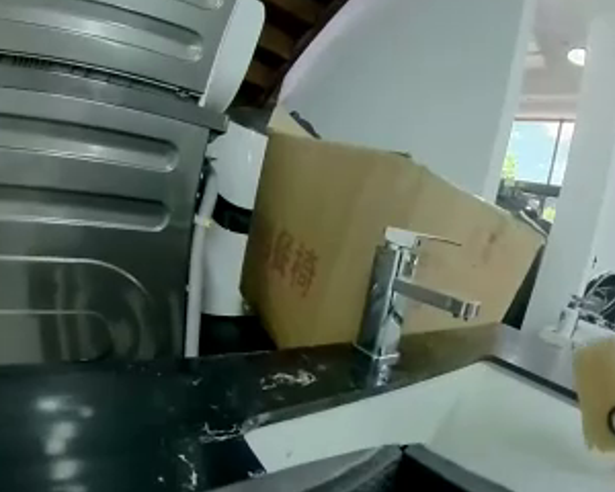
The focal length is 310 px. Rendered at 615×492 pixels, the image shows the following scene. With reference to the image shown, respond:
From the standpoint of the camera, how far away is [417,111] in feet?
3.871

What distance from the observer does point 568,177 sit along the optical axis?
1.296m

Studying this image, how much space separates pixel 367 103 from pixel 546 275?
1.301 metres

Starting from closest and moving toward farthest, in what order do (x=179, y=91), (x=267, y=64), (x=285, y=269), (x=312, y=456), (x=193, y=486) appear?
1. (x=193, y=486)
2. (x=312, y=456)
3. (x=179, y=91)
4. (x=285, y=269)
5. (x=267, y=64)

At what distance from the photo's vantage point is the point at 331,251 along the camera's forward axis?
514 millimetres

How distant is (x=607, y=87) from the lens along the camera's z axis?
114.2 centimetres

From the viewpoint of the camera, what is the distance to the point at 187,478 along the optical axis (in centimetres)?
16.1

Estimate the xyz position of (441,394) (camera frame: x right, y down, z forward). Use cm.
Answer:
(18.3, 21.1, 37.5)

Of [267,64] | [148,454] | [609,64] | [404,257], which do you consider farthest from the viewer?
[267,64]

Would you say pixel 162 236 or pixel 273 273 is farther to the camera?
pixel 273 273

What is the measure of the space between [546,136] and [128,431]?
510.8 cm

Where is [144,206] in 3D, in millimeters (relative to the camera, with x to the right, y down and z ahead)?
(-258, -67, 496)

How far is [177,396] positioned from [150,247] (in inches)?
12.88

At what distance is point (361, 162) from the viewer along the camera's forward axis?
480 mm

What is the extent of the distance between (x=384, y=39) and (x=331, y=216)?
4.500 feet

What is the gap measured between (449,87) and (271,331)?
3.540ft

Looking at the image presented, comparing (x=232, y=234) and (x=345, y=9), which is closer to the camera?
(x=232, y=234)

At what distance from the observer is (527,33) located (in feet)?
2.842

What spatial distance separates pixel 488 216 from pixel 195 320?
583 mm

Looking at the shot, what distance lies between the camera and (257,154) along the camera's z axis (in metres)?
1.239

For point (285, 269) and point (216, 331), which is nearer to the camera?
point (285, 269)

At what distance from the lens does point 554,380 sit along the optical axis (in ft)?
1.203

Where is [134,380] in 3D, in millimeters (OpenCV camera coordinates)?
(-158, 111, 255)
